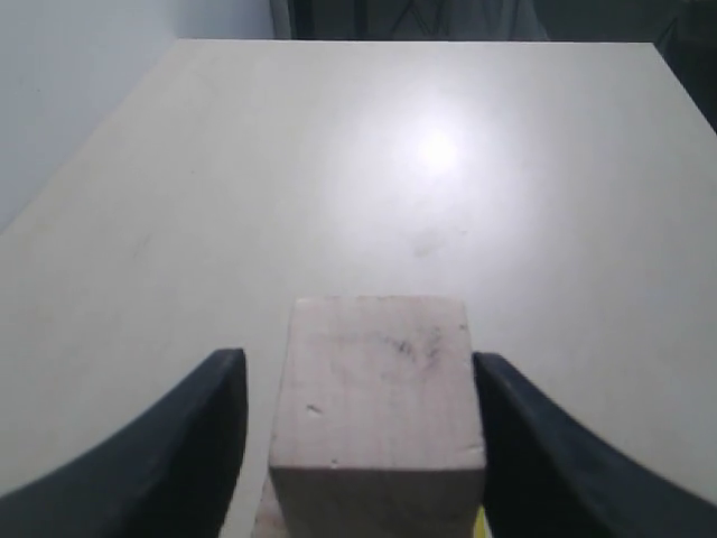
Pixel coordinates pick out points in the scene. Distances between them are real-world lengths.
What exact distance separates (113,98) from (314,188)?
12.53 inches

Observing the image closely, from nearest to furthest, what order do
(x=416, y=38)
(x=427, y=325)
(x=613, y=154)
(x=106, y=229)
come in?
(x=427, y=325), (x=106, y=229), (x=613, y=154), (x=416, y=38)

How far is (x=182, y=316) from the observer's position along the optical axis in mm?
433

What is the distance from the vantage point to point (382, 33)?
106.87 inches

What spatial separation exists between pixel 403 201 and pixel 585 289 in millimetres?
182

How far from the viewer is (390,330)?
0.118m

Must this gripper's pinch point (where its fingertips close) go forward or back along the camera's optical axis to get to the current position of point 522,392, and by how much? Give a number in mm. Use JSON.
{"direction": "back", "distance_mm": 23}

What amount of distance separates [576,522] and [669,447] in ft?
1.074

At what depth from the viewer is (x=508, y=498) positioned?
94 mm

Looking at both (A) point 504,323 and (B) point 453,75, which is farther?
(B) point 453,75

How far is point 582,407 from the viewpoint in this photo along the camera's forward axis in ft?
1.180

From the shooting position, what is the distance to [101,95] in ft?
2.186

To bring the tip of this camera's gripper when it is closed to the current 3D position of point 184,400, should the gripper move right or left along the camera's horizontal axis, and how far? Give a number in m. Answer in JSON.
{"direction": "left", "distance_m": 0.030}

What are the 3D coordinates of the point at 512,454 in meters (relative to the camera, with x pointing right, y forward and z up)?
(0.026, 0.092, -0.035)

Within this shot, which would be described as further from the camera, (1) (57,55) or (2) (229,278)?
(1) (57,55)

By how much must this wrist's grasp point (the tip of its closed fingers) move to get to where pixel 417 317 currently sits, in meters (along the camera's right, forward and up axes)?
(0.012, 0.000, 0.016)

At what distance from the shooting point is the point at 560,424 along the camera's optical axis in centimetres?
8.7

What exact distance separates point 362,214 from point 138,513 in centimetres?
46.2

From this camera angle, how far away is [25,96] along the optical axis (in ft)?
1.776

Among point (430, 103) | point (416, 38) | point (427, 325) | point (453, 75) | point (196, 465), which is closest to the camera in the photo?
point (196, 465)

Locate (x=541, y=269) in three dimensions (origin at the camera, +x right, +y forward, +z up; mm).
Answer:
(153, 456, -21)

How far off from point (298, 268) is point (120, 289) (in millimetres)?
147

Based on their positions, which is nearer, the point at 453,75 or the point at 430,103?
the point at 430,103

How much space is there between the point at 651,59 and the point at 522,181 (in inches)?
13.81

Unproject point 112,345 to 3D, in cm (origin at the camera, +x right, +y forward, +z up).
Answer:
(-18.2, 41.4, -7.6)

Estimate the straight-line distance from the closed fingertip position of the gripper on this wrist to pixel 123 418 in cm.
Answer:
30.5

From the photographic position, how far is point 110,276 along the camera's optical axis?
47.1cm
